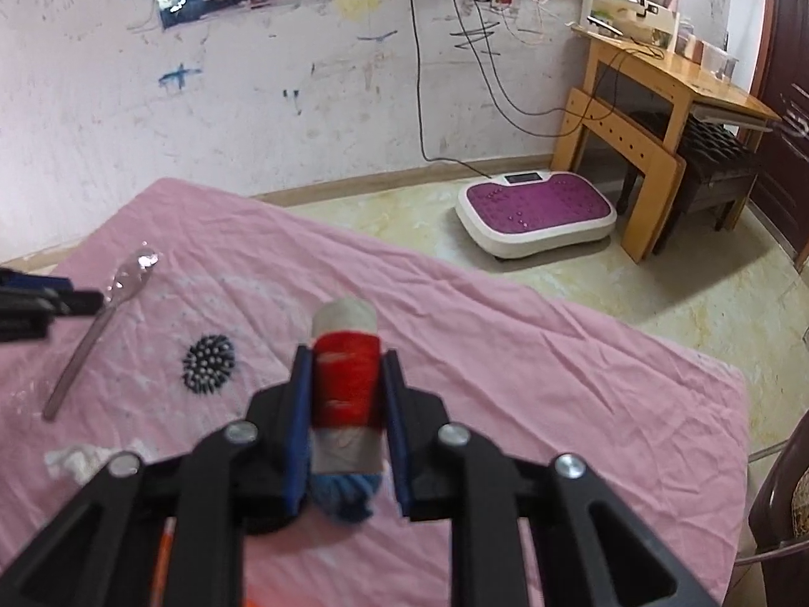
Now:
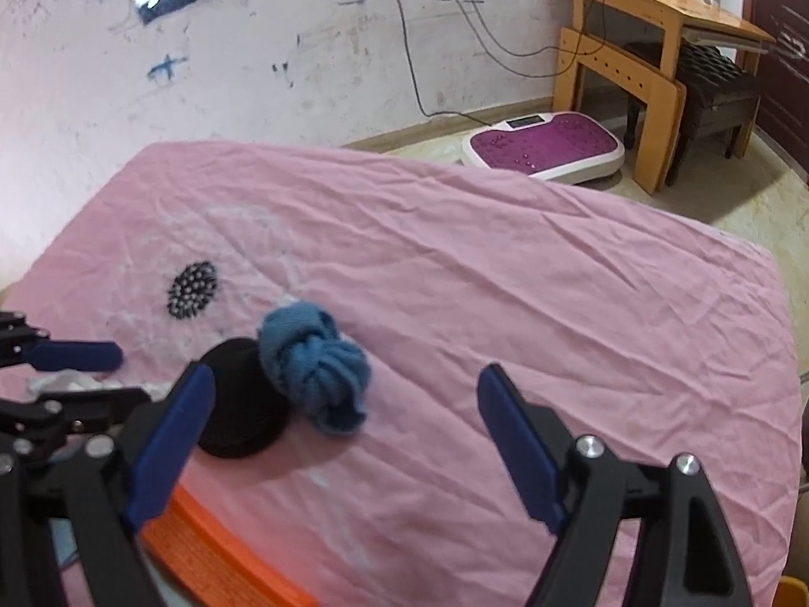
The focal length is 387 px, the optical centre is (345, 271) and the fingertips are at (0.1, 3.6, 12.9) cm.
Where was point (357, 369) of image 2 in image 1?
[373, 481]
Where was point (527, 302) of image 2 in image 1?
[520, 422]
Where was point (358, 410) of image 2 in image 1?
[368, 508]
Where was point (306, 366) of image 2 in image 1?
[332, 476]
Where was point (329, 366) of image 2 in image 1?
[352, 478]
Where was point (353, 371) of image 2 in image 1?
[370, 482]
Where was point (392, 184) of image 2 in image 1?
[407, 284]
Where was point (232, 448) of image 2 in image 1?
[250, 527]
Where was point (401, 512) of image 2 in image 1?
[395, 589]
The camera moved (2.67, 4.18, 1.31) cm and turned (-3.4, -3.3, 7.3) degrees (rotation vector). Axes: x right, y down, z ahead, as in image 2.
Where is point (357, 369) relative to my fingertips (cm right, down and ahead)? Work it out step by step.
Match in image 1: (373, 481)
Lens distortion: too large to triangulate
Depth: about 13.8 cm
Right of the camera = (x - centre x) * depth / focal length = (357 - 345) * 13.8 / 387 = 0.4 cm
Down from the camera = (y - centre y) * depth / focal length = (369 - 271) * 13.8 / 387 = 3.5 cm
Offset = (right, down, depth) - fingertips = (0.4, 3.5, 13.8) - (0.1, 3.6, 12.9) = (0.3, -0.1, 0.9) cm
Between the fingers? maybe
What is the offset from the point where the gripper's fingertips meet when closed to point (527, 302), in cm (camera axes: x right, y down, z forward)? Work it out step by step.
Match in image 1: (520, 422)
Lens distortion: too large to triangulate
Depth: about 16.5 cm
Right of the camera: about 8.5 cm
Down from the camera: about 1.4 cm
Offset = (right, down, depth) - fingertips = (8.5, 1.4, 16.5) - (0.1, 3.6, 12.9) = (8.4, -2.2, 3.6) cm
Between the fingers? no
